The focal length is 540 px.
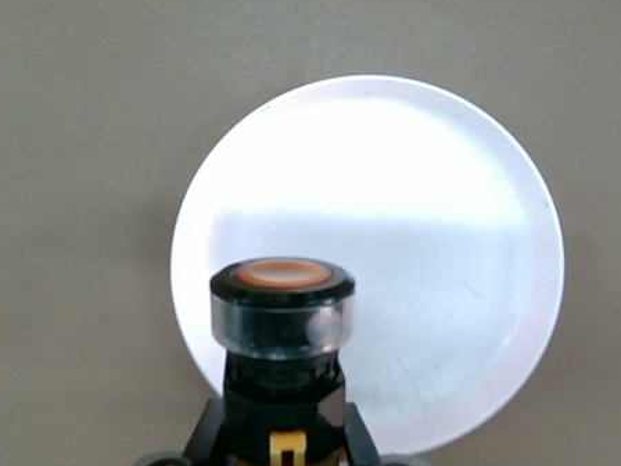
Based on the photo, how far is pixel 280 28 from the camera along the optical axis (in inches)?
10.04

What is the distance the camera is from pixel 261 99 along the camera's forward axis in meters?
0.261

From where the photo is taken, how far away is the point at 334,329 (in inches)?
5.18

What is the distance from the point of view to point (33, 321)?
0.938 ft

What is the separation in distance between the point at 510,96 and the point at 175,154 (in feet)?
0.541

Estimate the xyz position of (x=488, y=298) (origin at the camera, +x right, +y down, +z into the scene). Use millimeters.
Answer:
(87, 32, 259)

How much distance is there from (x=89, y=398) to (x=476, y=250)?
0.218 metres

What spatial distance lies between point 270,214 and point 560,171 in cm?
14.2

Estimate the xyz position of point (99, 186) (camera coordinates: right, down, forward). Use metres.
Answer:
(-0.106, -0.023, 0.272)

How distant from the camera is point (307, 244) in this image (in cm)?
26.2

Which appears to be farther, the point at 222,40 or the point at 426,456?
the point at 426,456

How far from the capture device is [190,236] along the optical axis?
0.852 feet

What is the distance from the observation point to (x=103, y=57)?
0.263 metres

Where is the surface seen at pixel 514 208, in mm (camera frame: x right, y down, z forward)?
(95, -11, 247)

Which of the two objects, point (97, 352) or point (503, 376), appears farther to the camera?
point (97, 352)

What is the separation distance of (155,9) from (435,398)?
235mm

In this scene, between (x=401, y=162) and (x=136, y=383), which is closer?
(x=401, y=162)

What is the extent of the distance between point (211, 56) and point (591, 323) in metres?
0.230

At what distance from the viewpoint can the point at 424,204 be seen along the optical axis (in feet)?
0.833

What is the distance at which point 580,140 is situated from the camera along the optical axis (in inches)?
9.97

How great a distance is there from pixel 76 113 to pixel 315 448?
21.2 centimetres
